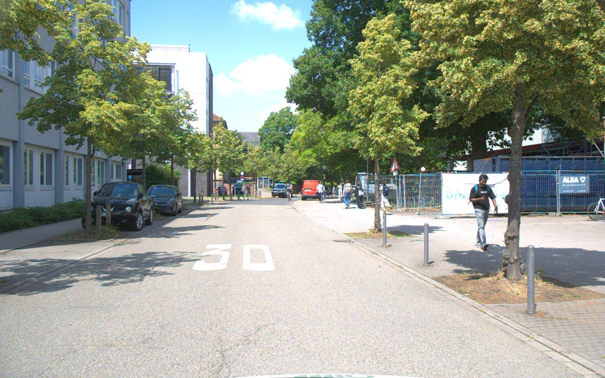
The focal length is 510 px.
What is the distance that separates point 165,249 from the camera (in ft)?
40.8

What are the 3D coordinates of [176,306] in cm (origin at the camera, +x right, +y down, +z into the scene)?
(-160, 141, 623)

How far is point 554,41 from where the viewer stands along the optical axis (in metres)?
5.93

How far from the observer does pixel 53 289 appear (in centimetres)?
765

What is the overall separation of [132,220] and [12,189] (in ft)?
25.1

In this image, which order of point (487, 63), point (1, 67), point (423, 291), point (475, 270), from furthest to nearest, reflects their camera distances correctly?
point (1, 67) > point (475, 270) > point (423, 291) > point (487, 63)

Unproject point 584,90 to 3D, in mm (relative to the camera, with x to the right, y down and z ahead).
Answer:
(3690, -1219, 6791)

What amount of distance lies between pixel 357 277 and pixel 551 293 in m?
2.97

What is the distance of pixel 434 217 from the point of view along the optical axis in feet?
75.1

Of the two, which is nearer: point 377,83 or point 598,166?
point 377,83

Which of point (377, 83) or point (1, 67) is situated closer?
point (377, 83)

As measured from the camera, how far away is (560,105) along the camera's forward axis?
27.1ft

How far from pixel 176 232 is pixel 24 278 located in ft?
27.9

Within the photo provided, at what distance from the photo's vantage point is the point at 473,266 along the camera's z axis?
31.6 feet

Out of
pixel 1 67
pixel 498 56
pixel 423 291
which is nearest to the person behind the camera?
pixel 423 291

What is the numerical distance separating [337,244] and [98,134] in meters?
6.99

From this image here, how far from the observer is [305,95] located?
1346 inches

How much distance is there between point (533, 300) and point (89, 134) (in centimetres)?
1153

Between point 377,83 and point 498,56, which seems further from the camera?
point 377,83

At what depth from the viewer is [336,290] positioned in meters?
7.53

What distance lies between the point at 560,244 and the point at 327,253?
5.87 m

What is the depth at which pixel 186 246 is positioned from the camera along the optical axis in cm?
1287

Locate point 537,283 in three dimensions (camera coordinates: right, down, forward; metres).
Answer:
(3.45, 1.39, 7.64)
